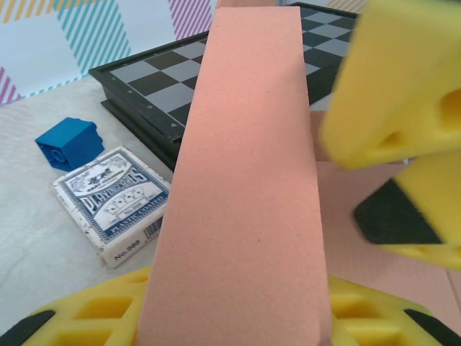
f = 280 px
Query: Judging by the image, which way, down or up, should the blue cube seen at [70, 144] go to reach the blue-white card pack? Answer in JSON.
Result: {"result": "down"}
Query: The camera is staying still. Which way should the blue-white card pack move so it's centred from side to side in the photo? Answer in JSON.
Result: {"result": "right"}
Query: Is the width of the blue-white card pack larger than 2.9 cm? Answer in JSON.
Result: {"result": true}
